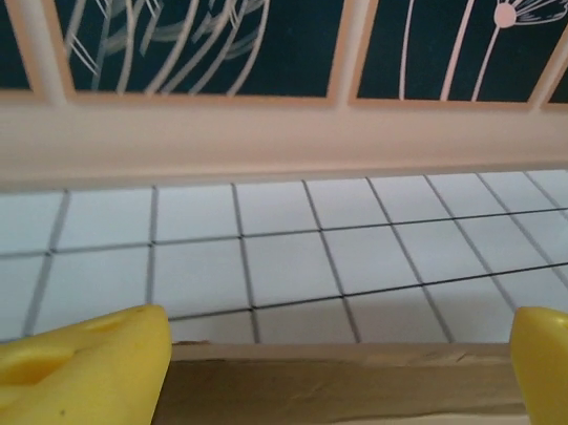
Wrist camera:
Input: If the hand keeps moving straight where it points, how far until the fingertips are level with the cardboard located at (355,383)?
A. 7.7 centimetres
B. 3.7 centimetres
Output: A. 7.7 centimetres
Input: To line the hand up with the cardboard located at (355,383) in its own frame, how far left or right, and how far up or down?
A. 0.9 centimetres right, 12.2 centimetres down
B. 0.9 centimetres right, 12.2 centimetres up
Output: A. 0.9 centimetres right, 12.2 centimetres down
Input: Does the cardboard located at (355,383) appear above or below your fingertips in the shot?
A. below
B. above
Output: A. below
